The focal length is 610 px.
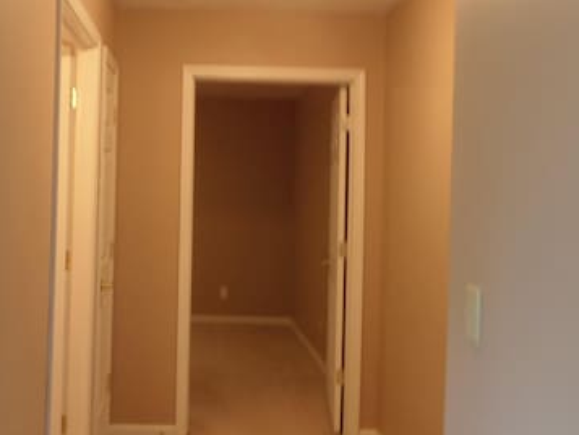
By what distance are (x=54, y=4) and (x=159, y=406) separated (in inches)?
95.8

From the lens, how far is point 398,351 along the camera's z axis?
3384 millimetres

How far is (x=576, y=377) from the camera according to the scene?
1034 mm

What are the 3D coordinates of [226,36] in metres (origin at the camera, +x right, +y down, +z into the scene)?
(-0.37, -1.06, 3.48)

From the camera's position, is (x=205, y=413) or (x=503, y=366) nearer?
(x=503, y=366)

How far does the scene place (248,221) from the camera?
6.97 metres

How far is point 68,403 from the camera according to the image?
274cm

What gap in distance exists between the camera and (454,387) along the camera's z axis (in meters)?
1.53

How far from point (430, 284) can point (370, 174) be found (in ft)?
3.05

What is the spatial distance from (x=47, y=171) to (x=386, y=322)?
90.6 inches

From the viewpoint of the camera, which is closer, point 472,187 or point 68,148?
point 472,187

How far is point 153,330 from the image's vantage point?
3.47 metres

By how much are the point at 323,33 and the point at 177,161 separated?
1.14 m

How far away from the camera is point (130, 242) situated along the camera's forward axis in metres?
3.43

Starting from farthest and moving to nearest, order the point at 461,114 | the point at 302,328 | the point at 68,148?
the point at 302,328 → the point at 68,148 → the point at 461,114

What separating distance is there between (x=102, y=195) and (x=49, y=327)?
114cm

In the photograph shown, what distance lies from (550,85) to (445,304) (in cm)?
176

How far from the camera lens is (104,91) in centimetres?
285

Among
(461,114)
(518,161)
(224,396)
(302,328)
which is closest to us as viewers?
(518,161)

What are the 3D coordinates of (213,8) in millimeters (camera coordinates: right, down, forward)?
(-444, -1214, 3443)

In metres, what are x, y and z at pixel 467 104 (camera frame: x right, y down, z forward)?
(0.41, -0.26, 1.47)

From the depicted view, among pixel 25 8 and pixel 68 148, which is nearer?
pixel 25 8

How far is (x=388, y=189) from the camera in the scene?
3.58 meters
